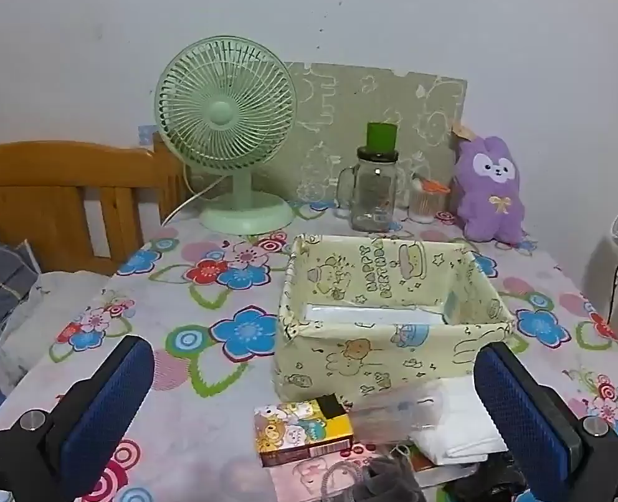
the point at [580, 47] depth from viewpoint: 589 millimetres
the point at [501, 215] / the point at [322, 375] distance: 495 millimetres
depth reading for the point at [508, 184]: 636 millimetres
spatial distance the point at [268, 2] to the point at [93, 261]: 737 millimetres
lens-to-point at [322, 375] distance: 299 millimetres
